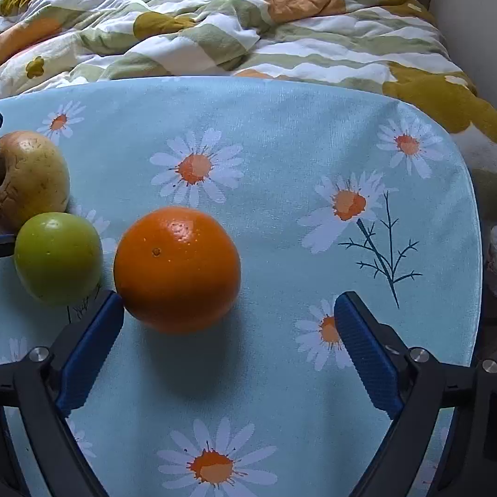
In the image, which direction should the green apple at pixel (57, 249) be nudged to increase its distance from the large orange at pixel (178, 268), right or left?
Left.

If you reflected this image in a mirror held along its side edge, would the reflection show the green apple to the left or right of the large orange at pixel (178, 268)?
Right.

